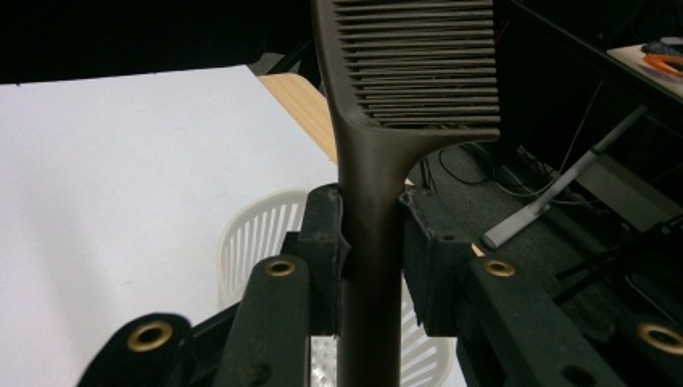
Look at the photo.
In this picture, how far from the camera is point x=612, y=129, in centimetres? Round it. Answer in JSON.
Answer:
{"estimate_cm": 119}
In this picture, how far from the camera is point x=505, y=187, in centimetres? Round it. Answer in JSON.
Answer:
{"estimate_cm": 159}
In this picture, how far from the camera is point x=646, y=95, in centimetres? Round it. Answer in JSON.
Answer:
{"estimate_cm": 70}
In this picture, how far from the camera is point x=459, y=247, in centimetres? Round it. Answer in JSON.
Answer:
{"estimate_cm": 7}
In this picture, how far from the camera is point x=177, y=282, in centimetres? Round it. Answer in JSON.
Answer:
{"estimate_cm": 26}
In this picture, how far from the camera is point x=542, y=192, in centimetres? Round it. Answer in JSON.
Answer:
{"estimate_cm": 156}
